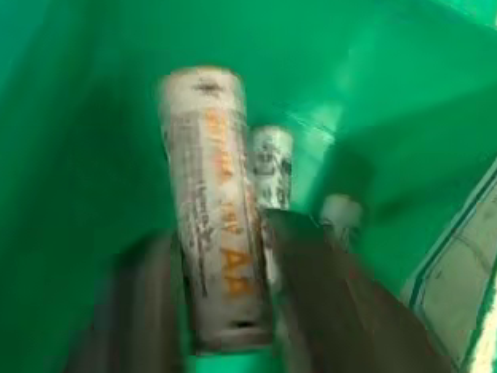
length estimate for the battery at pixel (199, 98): 49mm
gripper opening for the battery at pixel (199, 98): 13mm
